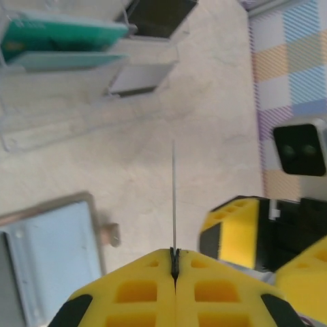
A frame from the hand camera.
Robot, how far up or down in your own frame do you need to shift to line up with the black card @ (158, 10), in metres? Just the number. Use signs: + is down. -0.092
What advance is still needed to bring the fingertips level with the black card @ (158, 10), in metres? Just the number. 0.211
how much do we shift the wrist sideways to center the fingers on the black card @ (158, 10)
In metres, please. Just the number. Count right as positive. -0.014
